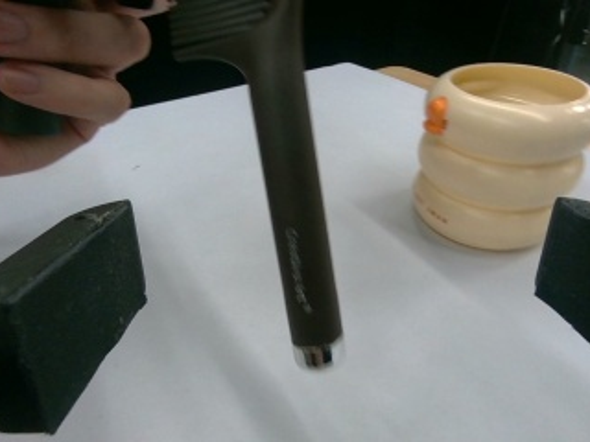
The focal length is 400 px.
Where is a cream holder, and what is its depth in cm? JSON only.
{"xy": [513, 115], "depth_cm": 21.1}
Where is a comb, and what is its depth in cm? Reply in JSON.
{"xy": [242, 32], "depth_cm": 12.0}
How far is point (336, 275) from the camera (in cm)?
25.7
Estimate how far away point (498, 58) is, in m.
1.326
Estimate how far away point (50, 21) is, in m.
0.141
